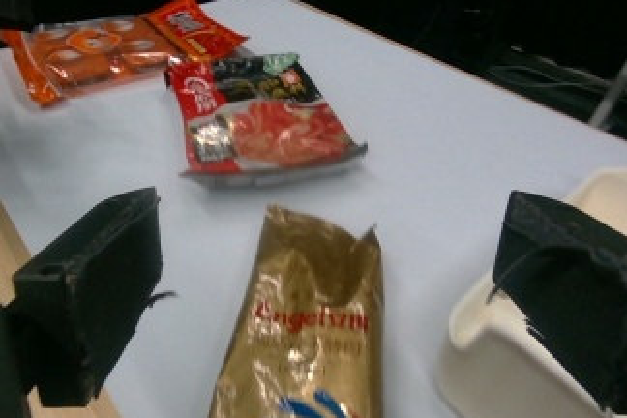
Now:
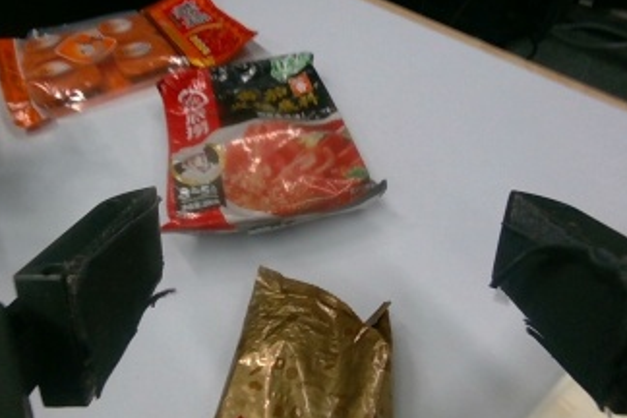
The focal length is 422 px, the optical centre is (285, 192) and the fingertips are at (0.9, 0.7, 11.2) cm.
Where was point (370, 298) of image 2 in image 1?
[358, 225]
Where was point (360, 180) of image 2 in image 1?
[347, 143]
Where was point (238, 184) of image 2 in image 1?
[246, 144]
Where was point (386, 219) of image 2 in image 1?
[365, 179]
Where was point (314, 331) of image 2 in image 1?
[318, 245]
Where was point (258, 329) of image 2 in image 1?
[272, 245]
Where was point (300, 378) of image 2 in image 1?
[311, 274]
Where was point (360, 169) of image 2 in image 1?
[345, 136]
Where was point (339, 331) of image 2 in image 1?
[337, 246]
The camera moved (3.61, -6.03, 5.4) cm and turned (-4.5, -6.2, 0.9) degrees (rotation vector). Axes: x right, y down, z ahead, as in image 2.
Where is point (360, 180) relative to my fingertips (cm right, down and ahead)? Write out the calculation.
Match in image 1: (347, 143)
Lens distortion: small
Without the rotation = (347, 143) rotated by (4.5, 6.2, -0.9) degrees = (395, 106)
Disparity in y = 106 − 180 = -74 px
Pixels from centre = 106 − 192 = -86 px
Depth = (focal length × move down − pixels from centre × move ahead) ÷ disparity = (422 × (-6.03) − (-86) × 5.4) ÷ (-74) = (-2544.66 − (-464.4)) ÷ (-74) = -2080.26 ÷ (-74) = 28.1 cm
Right of the camera = (x − centre x) × depth ÷ focal length = (360 − 285) × 28.1 ÷ 422 = 5.0 cm
Down from the camera = (y − centre y) × depth ÷ focal length = (180 − 192) × 28.1 ÷ 422 = -0.8 cm
Offset = (right, down, depth) − fingertips = (5.0, -0.8, 28.1) − (0.9, 0.7, 11.2) = (4.1, -1.5, 16.9) cm
Between the fingers? no
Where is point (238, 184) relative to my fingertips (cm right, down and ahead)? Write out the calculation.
Match in image 1: (246, 144)
Lens distortion: small
Without the rotation = (246, 144) rotated by (4.5, 6.2, -0.9) degrees = (291, 111)
Disparity in y = 111 − 184 = -73 px
Pixels from centre = 111 − 192 = -81 px
Depth = (focal length × move down − pixels from centre × move ahead) ÷ disparity = (422 × (-6.03) − (-81) × 5.4) ÷ (-73) = (-2544.66 − (-437.4)) ÷ (-73) = -2107.26 ÷ (-73) = 28.9 cm
Right of the camera = (x − centre x) × depth ÷ focal length = (238 − 285) × 28.9 ÷ 422 = -3.2 cm
Down from the camera = (y − centre y) × depth ÷ focal length = (184 − 192) × 28.9 ÷ 422 = -0.5 cm
Offset = (right, down, depth) − fingertips = (-3.2, -0.5, 28.9) − (0.9, 0.7, 11.2) = (-4.1, -1.2, 17.7) cm
Between the fingers? no
